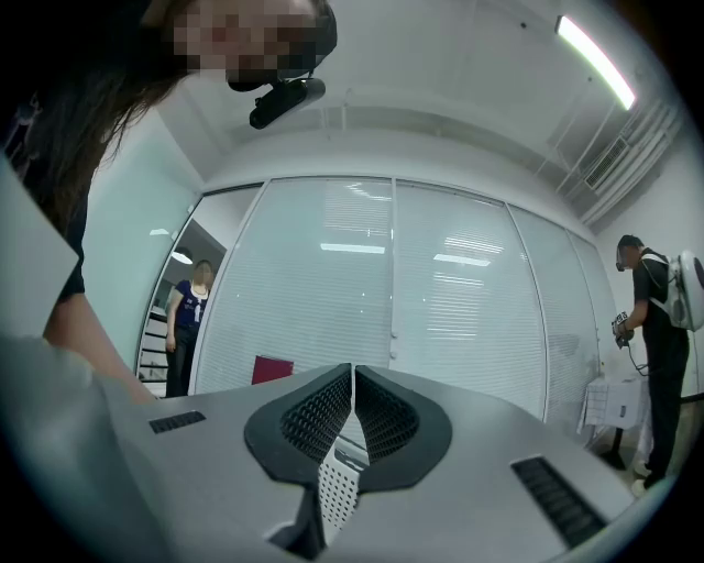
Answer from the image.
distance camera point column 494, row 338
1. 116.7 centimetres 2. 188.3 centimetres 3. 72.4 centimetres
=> 3. 72.4 centimetres
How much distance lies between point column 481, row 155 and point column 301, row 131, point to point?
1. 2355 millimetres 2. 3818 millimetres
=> 1. 2355 millimetres
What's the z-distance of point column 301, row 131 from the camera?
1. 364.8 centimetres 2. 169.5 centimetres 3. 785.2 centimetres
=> 2. 169.5 centimetres
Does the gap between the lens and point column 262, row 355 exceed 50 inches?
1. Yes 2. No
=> 2. No
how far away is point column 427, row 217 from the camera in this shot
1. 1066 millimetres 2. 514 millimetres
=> 1. 1066 millimetres
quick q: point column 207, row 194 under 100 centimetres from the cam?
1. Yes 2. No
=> 2. No
